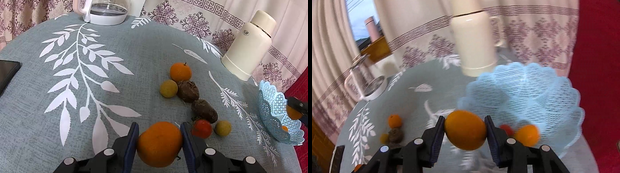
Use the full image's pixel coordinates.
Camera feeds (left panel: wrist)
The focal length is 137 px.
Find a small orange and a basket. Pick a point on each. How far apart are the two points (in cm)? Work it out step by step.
Small orange: pixel (180, 72), depth ~ 23.5 cm
Basket: pixel (271, 115), depth ~ 20.6 cm
Difference across the image ~ 20.7 cm
Depth difference = 23.5 - 20.6 = 2.9 cm
Total distance = sqrt(difference across the image**2 + depth difference**2) = sqrt(20.7**2 + 2.9**2) = 20.9 cm
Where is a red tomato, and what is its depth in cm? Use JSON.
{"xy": [201, 128], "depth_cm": 16.2}
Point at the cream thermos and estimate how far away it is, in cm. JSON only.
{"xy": [248, 50], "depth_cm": 34.9}
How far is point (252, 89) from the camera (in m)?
0.37
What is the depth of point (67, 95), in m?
0.15
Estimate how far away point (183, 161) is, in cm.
14.0
